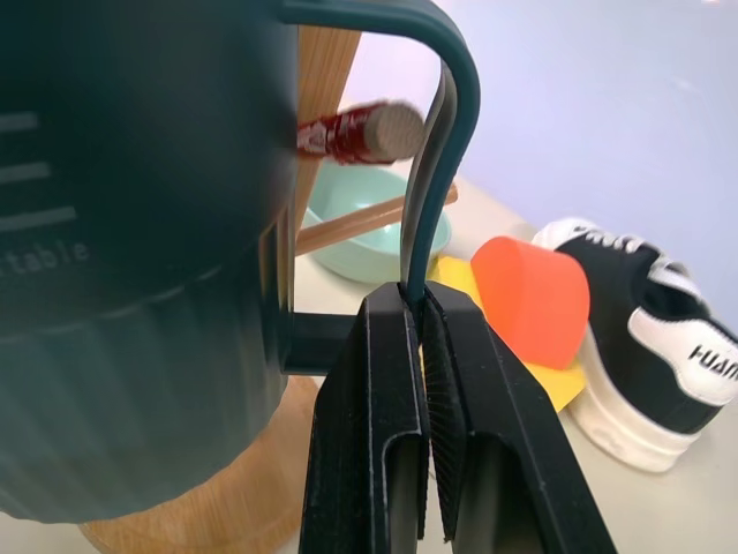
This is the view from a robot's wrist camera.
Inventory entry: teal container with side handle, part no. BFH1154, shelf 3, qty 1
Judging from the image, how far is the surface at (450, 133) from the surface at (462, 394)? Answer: That's roughly 38 millimetres.
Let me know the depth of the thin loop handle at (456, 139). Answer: Depth: 69 millimetres.
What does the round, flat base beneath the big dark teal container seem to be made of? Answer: Wood
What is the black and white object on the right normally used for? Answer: It is a shoe, worn on the foot for walking.
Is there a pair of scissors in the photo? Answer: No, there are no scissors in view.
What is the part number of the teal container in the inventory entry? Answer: BFH1154
